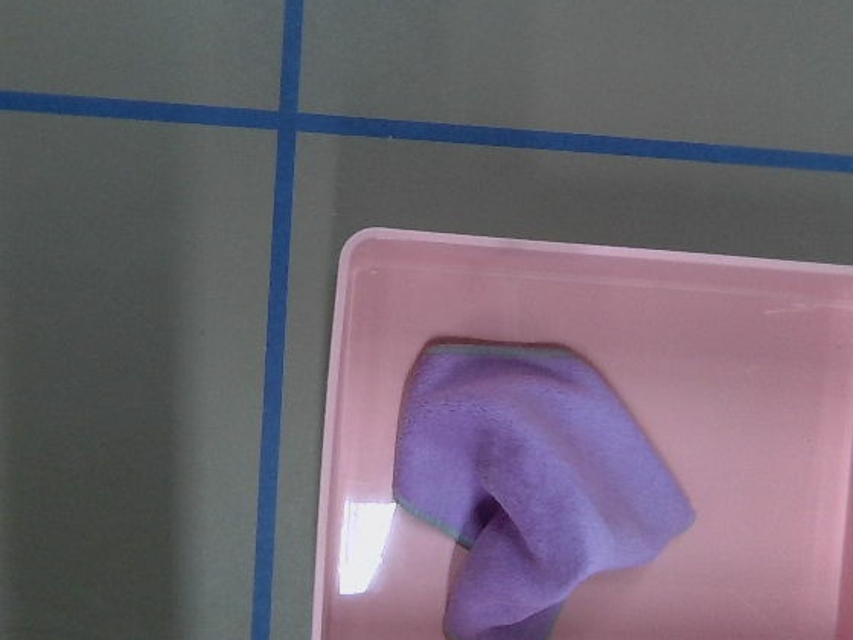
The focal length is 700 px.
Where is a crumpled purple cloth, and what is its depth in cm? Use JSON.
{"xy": [532, 482], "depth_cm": 33.4}
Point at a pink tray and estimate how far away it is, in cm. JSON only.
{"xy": [366, 451], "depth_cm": 39.3}
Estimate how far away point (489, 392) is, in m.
0.364
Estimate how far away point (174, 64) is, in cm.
37.8
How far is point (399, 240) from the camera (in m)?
0.292
